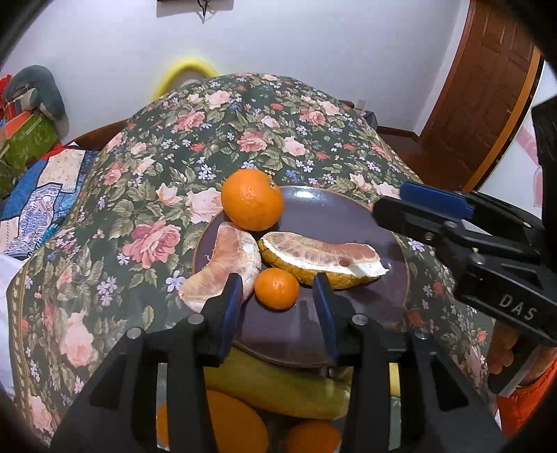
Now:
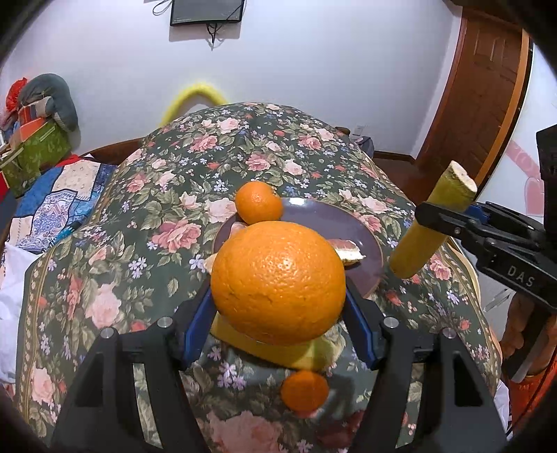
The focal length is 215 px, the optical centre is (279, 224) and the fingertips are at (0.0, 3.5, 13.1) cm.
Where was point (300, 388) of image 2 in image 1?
[309, 443]
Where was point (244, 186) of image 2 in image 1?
[233, 175]
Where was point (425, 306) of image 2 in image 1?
[447, 322]
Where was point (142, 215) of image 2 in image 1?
[112, 219]
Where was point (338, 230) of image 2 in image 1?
[353, 230]
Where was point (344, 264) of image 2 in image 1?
[363, 282]
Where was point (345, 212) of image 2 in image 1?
[358, 204]
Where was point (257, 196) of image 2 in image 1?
[249, 191]
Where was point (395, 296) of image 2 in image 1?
[418, 315]
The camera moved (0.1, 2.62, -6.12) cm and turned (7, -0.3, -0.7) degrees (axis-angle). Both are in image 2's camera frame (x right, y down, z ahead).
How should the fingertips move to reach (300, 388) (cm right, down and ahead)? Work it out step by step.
Same point in image 1: (309, 443)
Lens distortion: too large to triangulate
Estimated depth ~ 12.3 cm
Right of the camera ~ 1.5 cm
Down from the camera ~ 12.0 cm
Offset = (right, down, depth) - fingertips = (1.5, 12.0, 12.3) - (0.0, 3.5, 13.1) = (1.5, 8.5, -0.8) cm
Would the fingertips close on that exact spot? no
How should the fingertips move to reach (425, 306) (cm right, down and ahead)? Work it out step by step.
Same point in image 1: (447, 322)
Lens distortion: too large to triangulate
Estimated depth ~ 20.7 cm
Right of the camera ~ 18.2 cm
Down from the camera ~ 10.1 cm
Offset = (right, down, depth) - fingertips = (18.2, 10.1, 20.7) - (0.0, 3.5, 13.1) = (18.2, 6.6, 7.6) cm
Would the fingertips close on that exact spot? no
